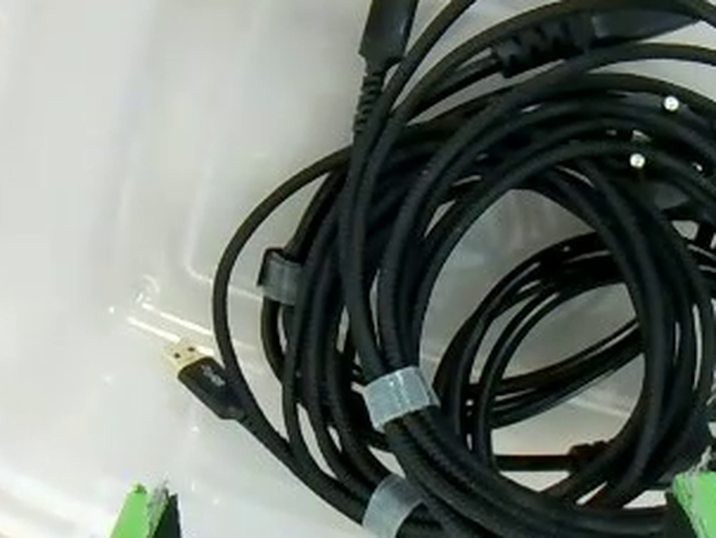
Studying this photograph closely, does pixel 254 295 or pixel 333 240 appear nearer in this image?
pixel 333 240

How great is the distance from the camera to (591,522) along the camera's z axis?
20.1cm

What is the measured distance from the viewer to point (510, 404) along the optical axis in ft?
0.930

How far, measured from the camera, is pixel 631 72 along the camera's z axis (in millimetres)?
260

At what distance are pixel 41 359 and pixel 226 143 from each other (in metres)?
0.092

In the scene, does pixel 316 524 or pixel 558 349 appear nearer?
pixel 316 524

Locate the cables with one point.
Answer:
(582, 321)

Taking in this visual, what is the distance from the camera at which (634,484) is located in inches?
9.02

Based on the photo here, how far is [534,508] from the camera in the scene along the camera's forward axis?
20.4 centimetres

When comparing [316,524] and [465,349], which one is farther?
[465,349]

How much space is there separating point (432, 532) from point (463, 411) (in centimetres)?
5.1

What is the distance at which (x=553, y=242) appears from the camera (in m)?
0.280

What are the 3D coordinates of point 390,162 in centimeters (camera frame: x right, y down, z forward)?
(0.9, -3.1, 24.8)

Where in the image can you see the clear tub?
(27, 193)

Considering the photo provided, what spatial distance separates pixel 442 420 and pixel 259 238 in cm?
10.3

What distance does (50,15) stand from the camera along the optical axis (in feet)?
0.620

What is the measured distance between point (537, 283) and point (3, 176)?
163 mm

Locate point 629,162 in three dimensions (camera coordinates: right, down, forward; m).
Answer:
(0.077, -0.031, 0.235)

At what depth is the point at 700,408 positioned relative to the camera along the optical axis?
23.3 centimetres
